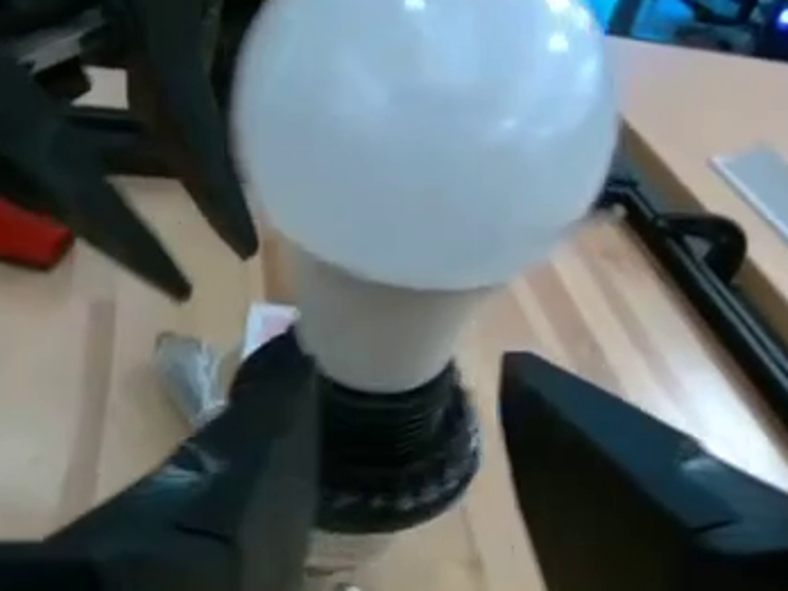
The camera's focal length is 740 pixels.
For the fingers to point straight at the white lightbulb at pixel (497, 91), how much horizontal and vertical travel is needed, in metres? Reply in plain English. Answer: 0.007 metres right and 0.042 metres up, then it's aligned.
Compute the depth of the white lightbulb at pixel (497, 91) in camera coordinates. Answer in metres. Reply in plain English. Answer: About 0.098 metres.
